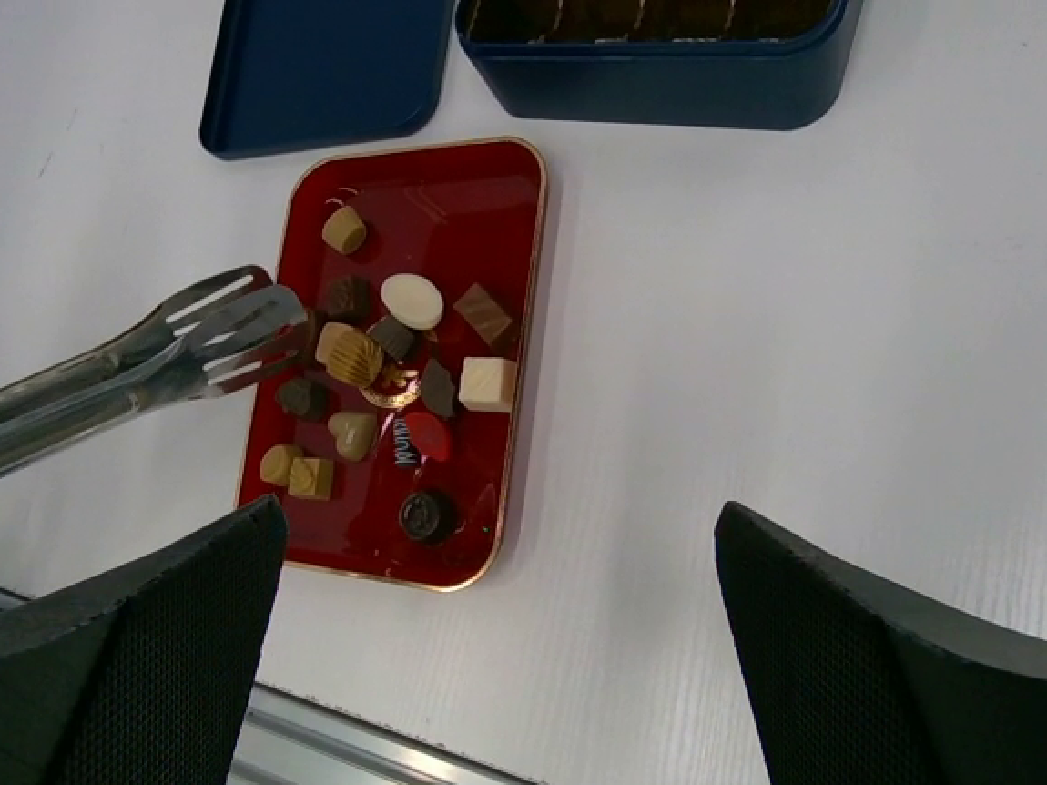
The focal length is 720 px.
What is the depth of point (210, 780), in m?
0.114
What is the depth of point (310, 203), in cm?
43.4
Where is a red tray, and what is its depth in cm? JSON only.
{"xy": [454, 214], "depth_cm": 40.5}
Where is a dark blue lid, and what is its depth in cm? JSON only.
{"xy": [312, 73], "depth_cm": 47.1}
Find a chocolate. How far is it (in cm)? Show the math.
Location: (348, 295)
Opposite edges: (347, 275), (347, 321)
Apparent span = 321 - 275 = 46 px
True span ~ 2.6 cm
Depth = focal length * true span / apparent span = 720 * 2.6 / 46 = 40.7 cm
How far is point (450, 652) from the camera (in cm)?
35.9
